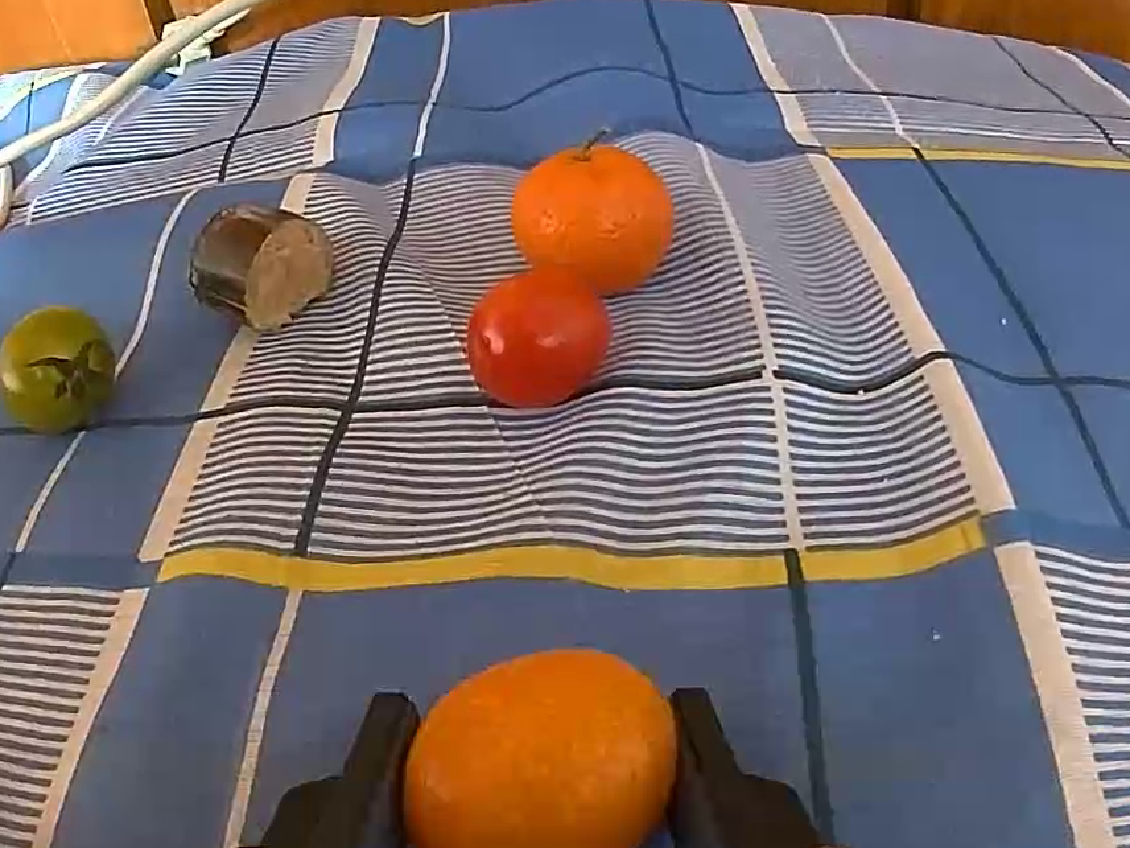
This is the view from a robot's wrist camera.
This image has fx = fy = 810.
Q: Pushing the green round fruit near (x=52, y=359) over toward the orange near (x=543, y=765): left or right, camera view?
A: right
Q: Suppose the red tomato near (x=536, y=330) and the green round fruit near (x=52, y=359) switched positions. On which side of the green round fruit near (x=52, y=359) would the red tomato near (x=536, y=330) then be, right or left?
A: left
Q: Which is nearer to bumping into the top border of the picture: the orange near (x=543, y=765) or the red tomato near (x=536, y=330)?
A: the red tomato
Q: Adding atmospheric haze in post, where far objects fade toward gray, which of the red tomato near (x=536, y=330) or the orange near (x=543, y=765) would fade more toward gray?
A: the red tomato
